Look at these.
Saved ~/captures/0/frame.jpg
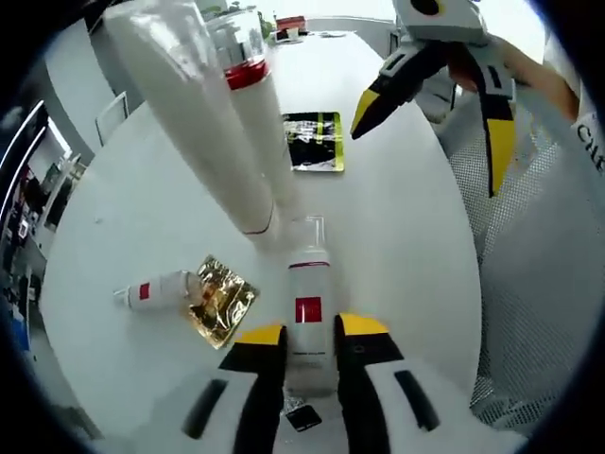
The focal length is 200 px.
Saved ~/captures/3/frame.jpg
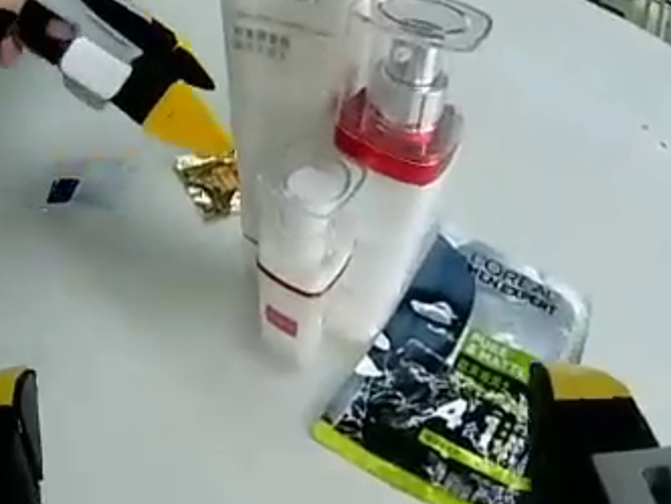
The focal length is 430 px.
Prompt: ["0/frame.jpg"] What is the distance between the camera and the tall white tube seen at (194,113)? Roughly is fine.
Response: 6 cm

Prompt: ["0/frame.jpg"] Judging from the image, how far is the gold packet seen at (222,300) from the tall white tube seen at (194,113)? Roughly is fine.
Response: 14 cm

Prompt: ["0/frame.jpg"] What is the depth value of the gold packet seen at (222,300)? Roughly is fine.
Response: 15 cm

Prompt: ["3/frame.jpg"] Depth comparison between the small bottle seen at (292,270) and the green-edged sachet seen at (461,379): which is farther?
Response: the green-edged sachet

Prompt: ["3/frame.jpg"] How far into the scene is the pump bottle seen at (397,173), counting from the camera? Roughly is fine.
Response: 13 cm

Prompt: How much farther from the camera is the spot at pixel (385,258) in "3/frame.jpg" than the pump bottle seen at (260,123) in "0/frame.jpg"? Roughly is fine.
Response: 5 cm

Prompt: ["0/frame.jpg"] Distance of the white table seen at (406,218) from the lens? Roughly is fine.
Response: 17 cm

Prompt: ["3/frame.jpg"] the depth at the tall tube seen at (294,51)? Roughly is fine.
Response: 13 cm

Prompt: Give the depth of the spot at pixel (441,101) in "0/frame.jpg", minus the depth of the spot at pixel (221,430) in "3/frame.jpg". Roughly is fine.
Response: 76 cm

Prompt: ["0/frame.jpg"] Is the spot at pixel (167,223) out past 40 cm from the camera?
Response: nope

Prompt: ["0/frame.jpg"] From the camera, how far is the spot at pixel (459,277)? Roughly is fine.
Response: 14 cm

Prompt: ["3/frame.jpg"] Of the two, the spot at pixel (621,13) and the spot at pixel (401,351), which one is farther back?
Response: the spot at pixel (621,13)

